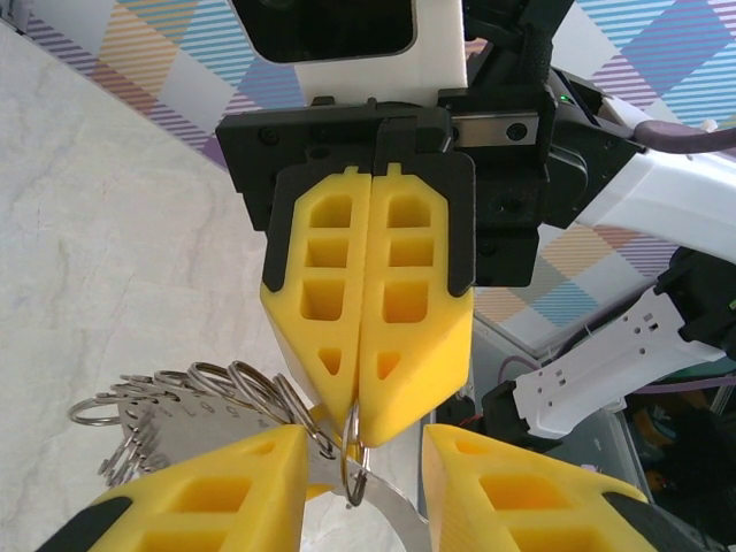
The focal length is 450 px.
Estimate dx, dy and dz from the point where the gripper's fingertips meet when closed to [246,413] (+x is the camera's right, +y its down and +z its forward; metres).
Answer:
(-0.029, -0.001, 0.019)

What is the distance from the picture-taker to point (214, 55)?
1.980 feet

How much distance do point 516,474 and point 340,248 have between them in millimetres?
63

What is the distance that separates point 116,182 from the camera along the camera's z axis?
50.9 cm

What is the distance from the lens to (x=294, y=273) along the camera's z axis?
0.109m

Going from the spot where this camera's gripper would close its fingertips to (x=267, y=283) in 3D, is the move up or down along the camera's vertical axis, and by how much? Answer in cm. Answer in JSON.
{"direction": "up", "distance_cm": 3.4}

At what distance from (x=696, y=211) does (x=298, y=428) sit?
0.883 ft

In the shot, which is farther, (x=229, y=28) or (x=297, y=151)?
(x=229, y=28)

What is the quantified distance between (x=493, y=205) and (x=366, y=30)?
0.068 metres

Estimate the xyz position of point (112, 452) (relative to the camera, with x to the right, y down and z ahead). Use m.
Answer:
(-0.199, 0.140, 0.357)

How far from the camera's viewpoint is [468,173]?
0.113m

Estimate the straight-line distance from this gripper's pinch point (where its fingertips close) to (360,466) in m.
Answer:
0.008

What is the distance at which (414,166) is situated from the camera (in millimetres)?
117

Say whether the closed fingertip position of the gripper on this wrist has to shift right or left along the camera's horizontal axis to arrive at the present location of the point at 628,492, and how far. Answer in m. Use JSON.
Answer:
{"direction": "right", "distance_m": 0.037}

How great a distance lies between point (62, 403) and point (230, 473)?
14.34 inches

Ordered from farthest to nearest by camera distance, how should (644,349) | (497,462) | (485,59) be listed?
1. (644,349)
2. (485,59)
3. (497,462)

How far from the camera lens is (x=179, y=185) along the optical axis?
56.6cm

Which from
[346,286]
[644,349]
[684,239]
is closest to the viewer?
[346,286]

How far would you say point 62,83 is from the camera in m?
0.540

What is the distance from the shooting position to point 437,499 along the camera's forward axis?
0.079m

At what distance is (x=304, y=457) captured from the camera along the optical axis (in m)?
0.089

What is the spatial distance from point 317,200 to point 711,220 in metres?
0.257

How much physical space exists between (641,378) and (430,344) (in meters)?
0.415

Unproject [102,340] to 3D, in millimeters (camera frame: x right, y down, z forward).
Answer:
(-232, 57, 402)

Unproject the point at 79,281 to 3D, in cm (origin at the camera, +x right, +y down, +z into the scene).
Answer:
(-26.4, 0.3, 41.9)

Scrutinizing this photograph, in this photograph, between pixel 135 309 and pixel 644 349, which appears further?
pixel 135 309

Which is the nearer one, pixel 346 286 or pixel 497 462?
pixel 497 462
